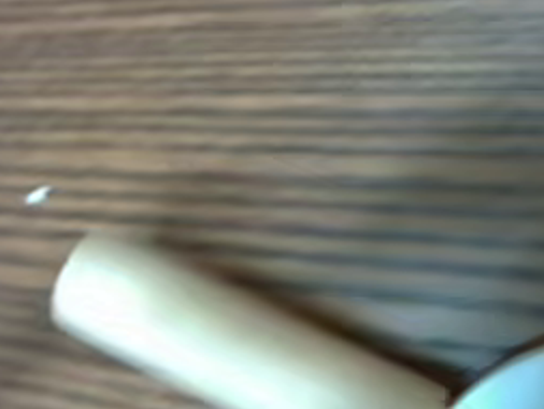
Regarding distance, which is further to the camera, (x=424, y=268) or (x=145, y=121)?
(x=145, y=121)

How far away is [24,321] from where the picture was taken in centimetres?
12.4

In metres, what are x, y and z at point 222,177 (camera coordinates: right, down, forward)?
(-0.007, -0.004, 0.111)

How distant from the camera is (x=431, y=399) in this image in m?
0.090

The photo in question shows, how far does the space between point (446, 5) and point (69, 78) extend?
0.065 m

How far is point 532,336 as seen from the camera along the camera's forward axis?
0.089 metres

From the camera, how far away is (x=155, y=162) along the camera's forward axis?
11.6 centimetres

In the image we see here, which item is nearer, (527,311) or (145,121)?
(527,311)

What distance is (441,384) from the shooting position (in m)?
0.094

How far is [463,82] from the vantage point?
3.83 inches

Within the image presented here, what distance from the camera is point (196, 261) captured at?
0.111 metres

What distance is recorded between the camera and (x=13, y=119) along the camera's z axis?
0.424ft

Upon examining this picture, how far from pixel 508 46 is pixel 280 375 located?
0.054 meters

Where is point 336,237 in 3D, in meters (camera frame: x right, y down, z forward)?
(0.010, 0.005, 0.102)

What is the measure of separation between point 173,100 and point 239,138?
14 mm

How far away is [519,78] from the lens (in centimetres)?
9.4

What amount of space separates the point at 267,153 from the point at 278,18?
2.1 centimetres

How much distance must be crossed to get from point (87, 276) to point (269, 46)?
4.4 centimetres

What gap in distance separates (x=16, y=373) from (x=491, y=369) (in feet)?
0.266

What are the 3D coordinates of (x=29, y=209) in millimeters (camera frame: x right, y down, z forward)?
(-42, 1, 126)

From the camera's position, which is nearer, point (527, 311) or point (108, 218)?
point (527, 311)
